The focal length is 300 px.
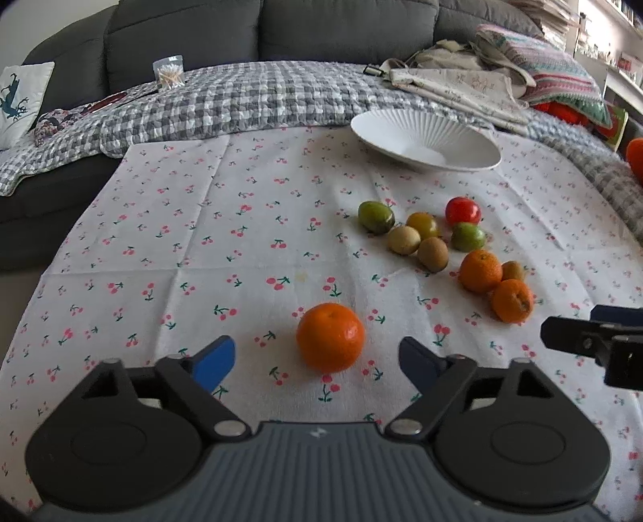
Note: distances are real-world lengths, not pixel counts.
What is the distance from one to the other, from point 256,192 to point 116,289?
0.182 m

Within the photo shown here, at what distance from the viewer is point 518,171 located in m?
0.377

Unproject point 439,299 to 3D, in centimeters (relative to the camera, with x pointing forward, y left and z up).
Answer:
(21.7, -9.4, -2.3)

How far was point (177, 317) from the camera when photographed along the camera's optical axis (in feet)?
0.680

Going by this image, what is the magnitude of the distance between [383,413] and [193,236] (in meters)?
0.227

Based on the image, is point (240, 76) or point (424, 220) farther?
point (240, 76)

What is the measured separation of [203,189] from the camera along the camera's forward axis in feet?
1.082

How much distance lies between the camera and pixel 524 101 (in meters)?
0.505

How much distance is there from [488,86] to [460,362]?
0.727 meters

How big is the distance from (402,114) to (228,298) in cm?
40.1

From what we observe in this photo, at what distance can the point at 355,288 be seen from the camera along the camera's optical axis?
0.738ft

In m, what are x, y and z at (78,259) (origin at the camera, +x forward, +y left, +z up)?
(0.248, 0.260, 0.011)

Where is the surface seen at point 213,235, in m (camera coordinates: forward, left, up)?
(0.272, 0.098, 0.033)

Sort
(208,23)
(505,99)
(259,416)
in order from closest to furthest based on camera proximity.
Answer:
(259,416) → (505,99) → (208,23)

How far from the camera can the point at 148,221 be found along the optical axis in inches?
11.31

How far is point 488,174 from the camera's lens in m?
0.363

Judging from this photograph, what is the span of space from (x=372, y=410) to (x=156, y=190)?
0.343 meters

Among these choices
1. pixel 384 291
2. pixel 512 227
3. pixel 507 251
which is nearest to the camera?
pixel 384 291

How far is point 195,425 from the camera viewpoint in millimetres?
62

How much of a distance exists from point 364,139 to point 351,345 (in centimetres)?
25.5

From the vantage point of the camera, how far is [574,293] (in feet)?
0.698

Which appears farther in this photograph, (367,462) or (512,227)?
(512,227)

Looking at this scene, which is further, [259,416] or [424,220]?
[424,220]
